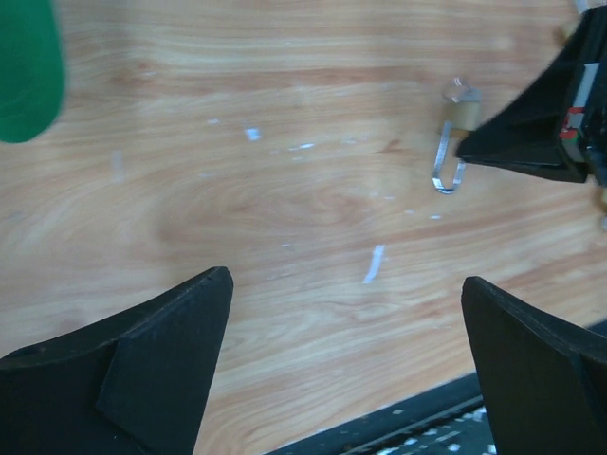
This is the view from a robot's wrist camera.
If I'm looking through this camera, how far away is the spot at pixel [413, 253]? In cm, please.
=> Somewhere near 33.5 centimeters.
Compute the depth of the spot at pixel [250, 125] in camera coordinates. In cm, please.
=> 30.9 centimeters from the camera.
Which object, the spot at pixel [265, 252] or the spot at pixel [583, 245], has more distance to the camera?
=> The spot at pixel [583, 245] is deeper.
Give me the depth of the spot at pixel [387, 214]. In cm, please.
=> Looks like 33.2 centimeters.
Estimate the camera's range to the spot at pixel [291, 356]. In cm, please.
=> Roughly 29.7 centimeters from the viewpoint.
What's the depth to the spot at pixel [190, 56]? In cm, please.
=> The spot at pixel [190, 56] sits about 30.2 centimeters away.
